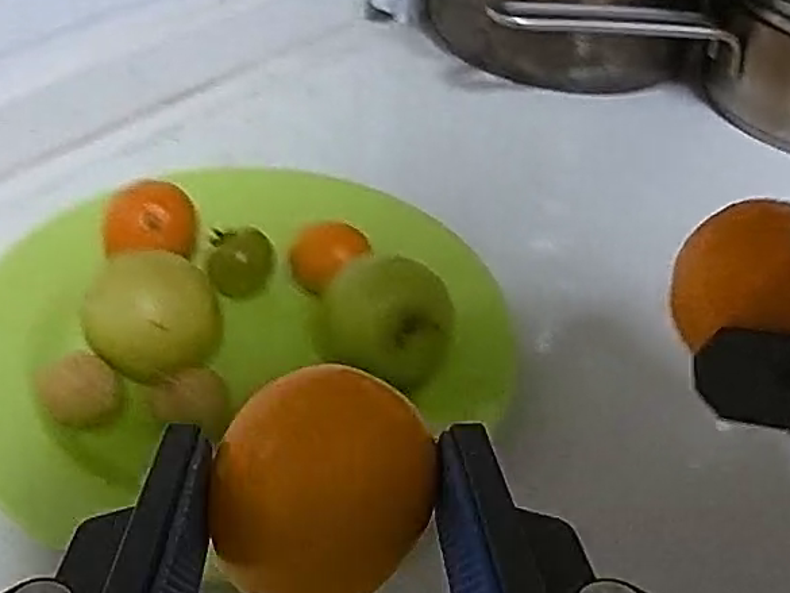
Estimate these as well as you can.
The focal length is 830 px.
<question>For the log: distance between the larger green fruit at column 147, row 315 and the smooth orange at column 328, row 461?</question>
<answer>Roughly 196 mm</answer>
<question>Range to the green plate?</question>
<answer>Roughly 265 mm</answer>
<question>the smooth orange at column 328, row 461 how wide</question>
<answer>Roughly 30 mm</answer>
